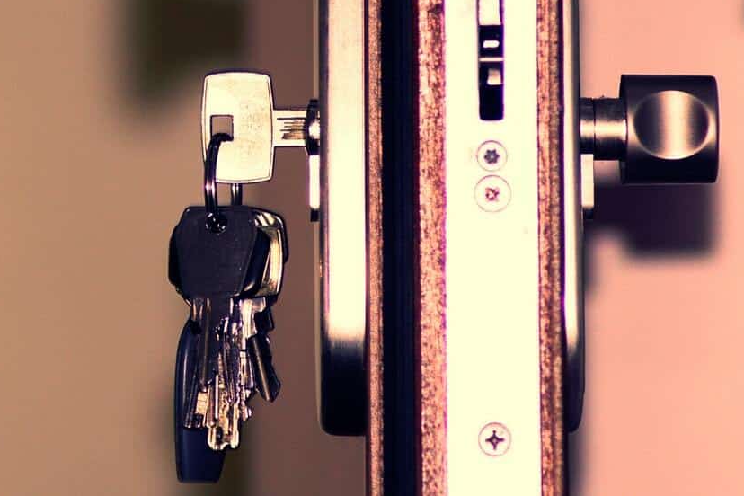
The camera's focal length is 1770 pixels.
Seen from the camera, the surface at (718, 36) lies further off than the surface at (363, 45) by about 16.6 cm.
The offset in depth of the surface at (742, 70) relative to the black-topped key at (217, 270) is 13.5 cm.
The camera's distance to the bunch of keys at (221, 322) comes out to 43.4 cm.
